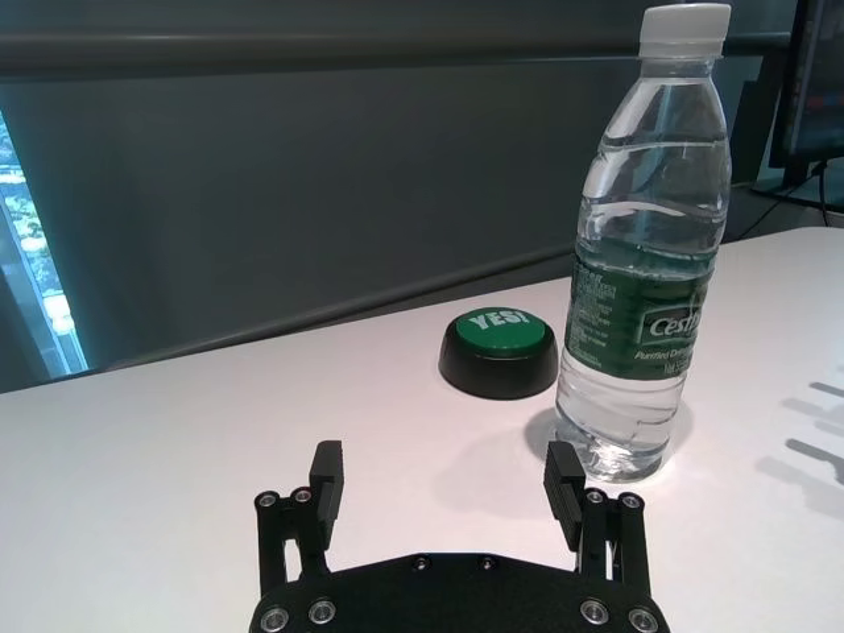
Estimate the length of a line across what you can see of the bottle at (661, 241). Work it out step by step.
Real size: about 5.6 cm
Endpoints: (578, 228), (714, 250)
Size in pixels = sqrt((714 - 578)^2 + (250 - 228)^2) = 138 px
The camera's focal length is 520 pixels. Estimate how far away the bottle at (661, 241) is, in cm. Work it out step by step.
Depth = focal length * real size / size in pixels = 520 * 5.6 / 138 = 21.1 cm
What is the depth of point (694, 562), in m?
0.231
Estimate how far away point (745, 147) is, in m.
1.136
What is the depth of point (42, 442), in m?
0.319
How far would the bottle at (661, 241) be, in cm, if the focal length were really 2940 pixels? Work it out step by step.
Depth = focal length * real size / size in pixels = 2940 * 5.6 / 138 = 119.3 cm
